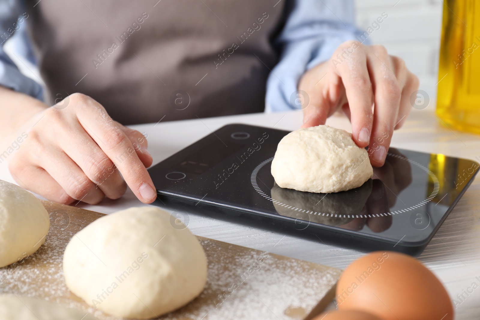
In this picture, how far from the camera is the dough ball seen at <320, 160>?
47.5 centimeters.
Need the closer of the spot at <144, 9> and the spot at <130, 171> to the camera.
The spot at <130, 171>.
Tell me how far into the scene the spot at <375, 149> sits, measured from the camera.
50.6 centimeters.
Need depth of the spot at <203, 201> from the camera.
46.0 centimeters.
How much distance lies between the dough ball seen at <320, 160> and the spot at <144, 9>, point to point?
31.9 centimeters.
